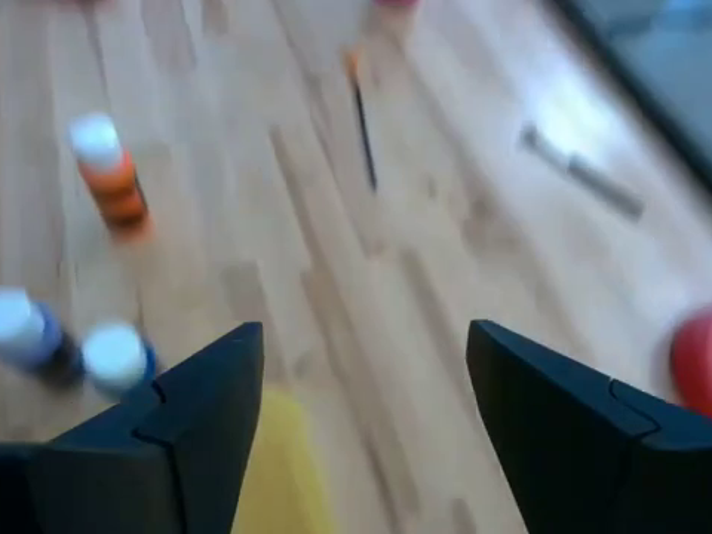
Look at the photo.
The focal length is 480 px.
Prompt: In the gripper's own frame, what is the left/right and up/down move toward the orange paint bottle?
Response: 0.152 m left, 0.010 m up.

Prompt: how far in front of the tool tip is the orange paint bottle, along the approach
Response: 0.207 m.

